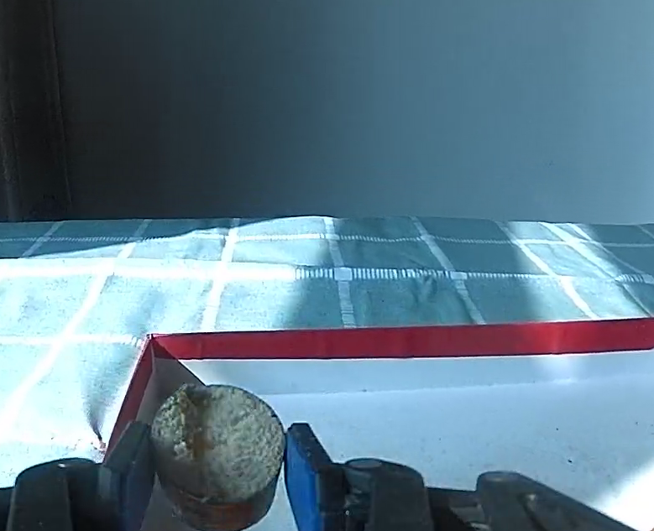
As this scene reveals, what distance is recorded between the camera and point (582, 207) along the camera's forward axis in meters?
1.109

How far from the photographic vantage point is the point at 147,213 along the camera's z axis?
1.265m

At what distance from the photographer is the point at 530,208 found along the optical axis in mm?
1135

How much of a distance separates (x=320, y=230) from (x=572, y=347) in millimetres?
300

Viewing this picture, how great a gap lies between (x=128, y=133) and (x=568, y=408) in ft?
3.613

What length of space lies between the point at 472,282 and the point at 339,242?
133 mm

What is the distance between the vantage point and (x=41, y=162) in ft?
3.979

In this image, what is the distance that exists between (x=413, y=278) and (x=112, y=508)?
402 millimetres

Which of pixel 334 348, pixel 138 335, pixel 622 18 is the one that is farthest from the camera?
pixel 622 18

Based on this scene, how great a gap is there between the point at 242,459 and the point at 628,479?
212 mm

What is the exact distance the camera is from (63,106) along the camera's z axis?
121.6cm

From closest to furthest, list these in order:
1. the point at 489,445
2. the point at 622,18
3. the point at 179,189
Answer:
the point at 489,445 < the point at 622,18 < the point at 179,189

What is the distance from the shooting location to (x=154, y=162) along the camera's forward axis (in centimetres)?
122.7

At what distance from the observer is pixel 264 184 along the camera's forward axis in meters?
1.206

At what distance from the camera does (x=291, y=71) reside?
112.6 cm

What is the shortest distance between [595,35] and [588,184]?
10.75 inches

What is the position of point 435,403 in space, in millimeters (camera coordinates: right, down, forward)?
(57, 70, 315)

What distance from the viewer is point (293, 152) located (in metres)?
1.177

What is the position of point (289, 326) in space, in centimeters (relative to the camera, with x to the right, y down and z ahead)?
(-2.4, 3.9, 39.6)

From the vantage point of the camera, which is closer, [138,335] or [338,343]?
[338,343]

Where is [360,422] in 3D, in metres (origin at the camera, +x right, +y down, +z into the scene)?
(0.017, 0.075, 0.297)

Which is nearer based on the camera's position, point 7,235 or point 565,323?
point 565,323

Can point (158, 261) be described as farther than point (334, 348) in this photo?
Yes
